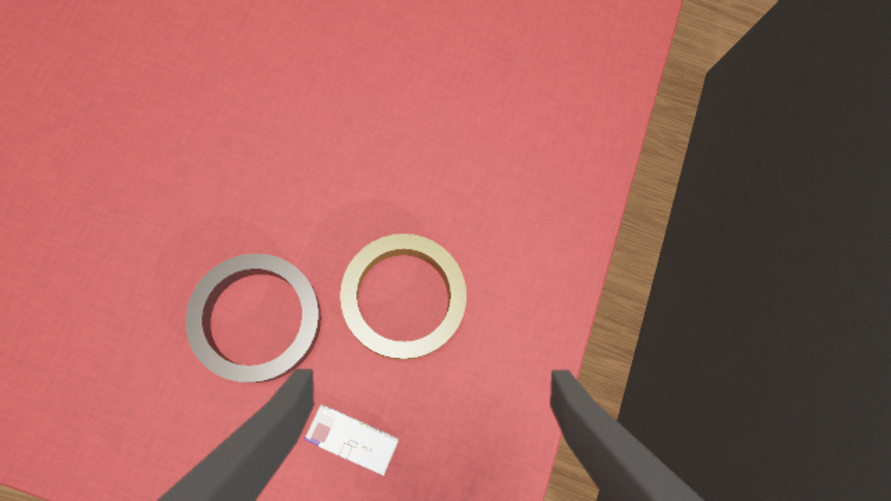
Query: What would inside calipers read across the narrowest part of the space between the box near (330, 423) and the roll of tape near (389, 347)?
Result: About 5.3 centimeters.
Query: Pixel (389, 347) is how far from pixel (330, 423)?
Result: About 7.3 centimeters.
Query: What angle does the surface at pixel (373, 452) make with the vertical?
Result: About 90°.
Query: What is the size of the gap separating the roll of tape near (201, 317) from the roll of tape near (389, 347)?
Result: About 1.8 centimeters.
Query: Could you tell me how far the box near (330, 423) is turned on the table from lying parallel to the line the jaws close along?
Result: About 23°.
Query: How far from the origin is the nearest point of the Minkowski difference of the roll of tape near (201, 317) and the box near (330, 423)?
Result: About 3.6 centimeters.
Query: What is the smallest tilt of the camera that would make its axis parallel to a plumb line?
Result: About 15°.
